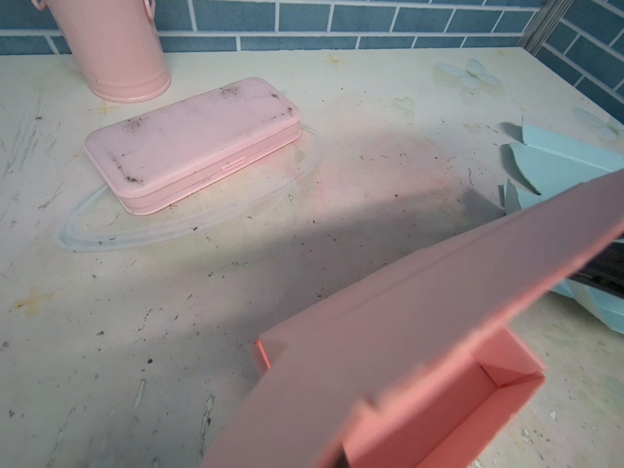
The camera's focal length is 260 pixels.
For the spot at (81, 169) versus the spot at (247, 59), the deeper object is the spot at (247, 59).
The spot at (622, 104) sits 52.9 centimeters from the camera.
The camera is separated from the spot at (215, 298) by 20.6 centimeters.
Looking through the camera, the spot at (218, 317) is about 19.8 centimeters away.
Of the spot at (248, 26) and the spot at (85, 101), the one farther from the camera is the spot at (248, 26).
